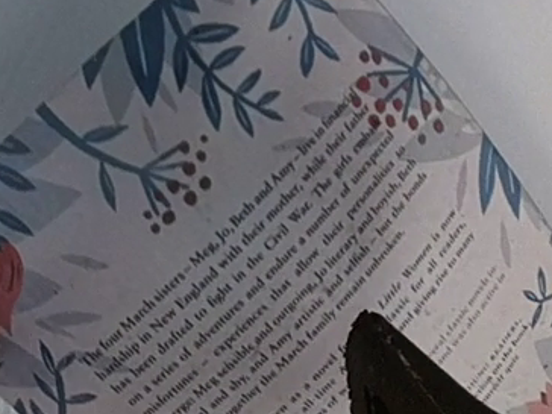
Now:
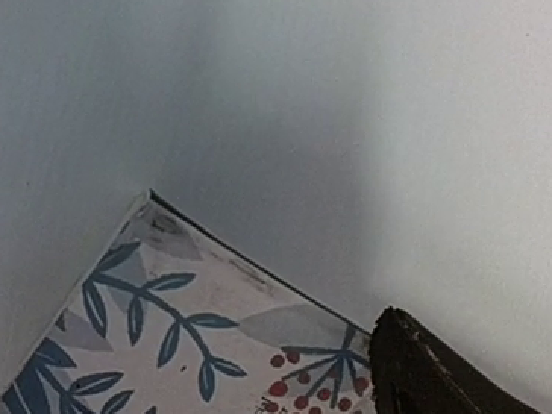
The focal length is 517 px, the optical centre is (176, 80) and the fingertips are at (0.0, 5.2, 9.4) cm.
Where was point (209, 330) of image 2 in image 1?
[314, 9]
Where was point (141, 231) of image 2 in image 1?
out of view
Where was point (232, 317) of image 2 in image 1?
[333, 5]
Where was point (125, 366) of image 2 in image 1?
[241, 22]
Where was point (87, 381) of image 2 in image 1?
[205, 29]
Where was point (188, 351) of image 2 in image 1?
[296, 22]
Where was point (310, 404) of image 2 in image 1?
[386, 109]
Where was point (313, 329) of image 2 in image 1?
[392, 39]
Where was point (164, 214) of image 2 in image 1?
out of view
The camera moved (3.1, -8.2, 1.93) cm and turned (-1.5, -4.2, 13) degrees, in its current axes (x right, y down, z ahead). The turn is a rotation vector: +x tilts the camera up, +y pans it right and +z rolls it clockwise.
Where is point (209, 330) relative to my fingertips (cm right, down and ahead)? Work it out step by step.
Match in image 1: (314, 9)
Lens distortion: significant, but it mostly cancels in the depth
With the camera's turn undone = (314, 9) rotated by (1.5, 4.2, -13) degrees = (334, -41)
Shift in y = -41 - 330 = -371 px
Pixels from centre = -41 - 80 = -121 px
Depth = (focal length · move down - pixels from centre · move ahead) / shift = (517 · (-8.2) - (-121) · 1.93) / (-371) = (-4239.4 - (-233.53)) / (-371) = -4005.87 / (-371) = 10.8 cm
Right of the camera ≈ 0.7 cm
Down from the camera ≈ 5.7 cm
From the fingertips = (right, down, depth) - fingertips = (0.7, 5.7, 10.8) - (0.0, 5.2, 9.4) = (0.7, 0.5, 1.4) cm
Between the fingers? maybe
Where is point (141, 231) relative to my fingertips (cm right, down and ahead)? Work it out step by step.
Match in image 1: out of view, so can't triangulate
Depth ≈ 10.5 cm
Right of the camera = (x - centre x) · depth / focal length = (141 - 176) · 10.5 / 517 = -0.7 cm
Down from the camera = (y - centre y) · depth / focal length = (231 - 80) · 10.5 / 517 = 3.1 cm
From the fingertips = (right, down, depth) - fingertips = (-0.7, 3.1, 10.5) - (0.0, 5.2, 9.4) = (-0.7, -2.1, 1.1) cm
Between the fingers? no
